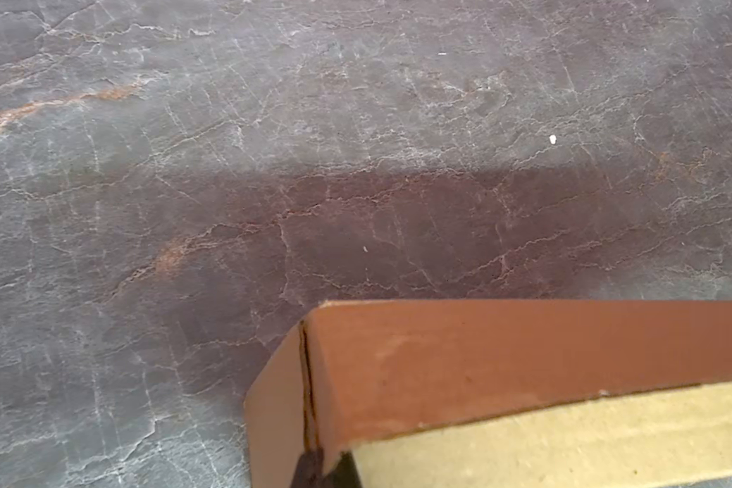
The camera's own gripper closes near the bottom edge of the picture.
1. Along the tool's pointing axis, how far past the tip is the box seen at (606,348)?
Roughly 1.1in
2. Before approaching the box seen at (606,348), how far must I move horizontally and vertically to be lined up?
Right by 2.8in / up by 0.2in
